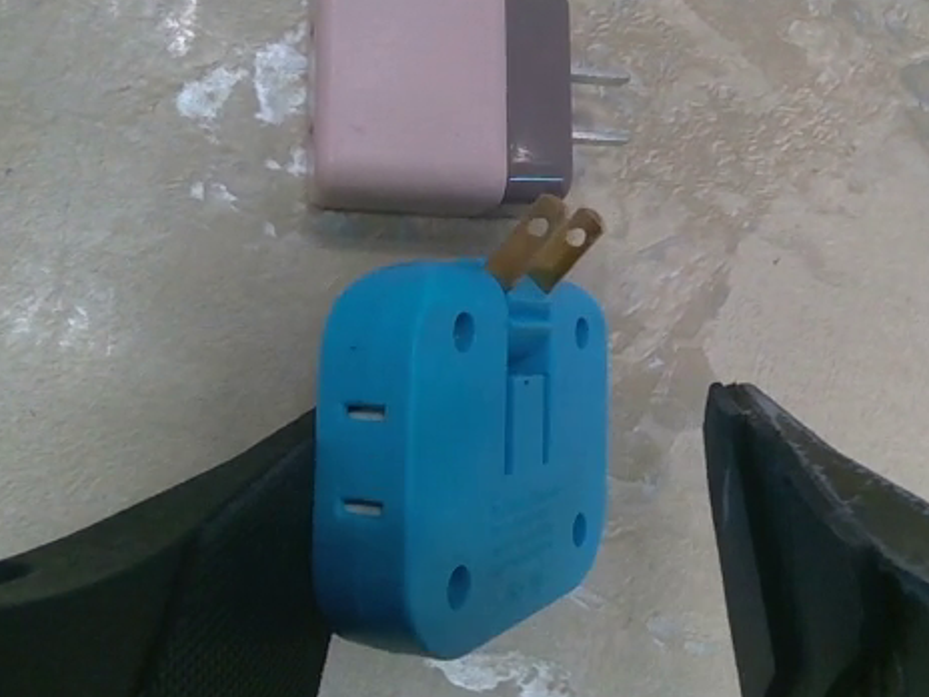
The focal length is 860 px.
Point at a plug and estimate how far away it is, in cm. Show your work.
Pixel: (465, 341)
Endpoints: (456, 656), (465, 261)
Apparent size = √((465 - 456)² + (656 - 261)²) = 395 px
Actual size ≈ 5.2 cm
Distance = focal length × actual size / apparent size = 860 × 5.2 / 395 = 11.3 cm
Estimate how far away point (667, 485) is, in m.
0.186
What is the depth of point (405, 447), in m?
0.105
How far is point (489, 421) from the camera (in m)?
0.120
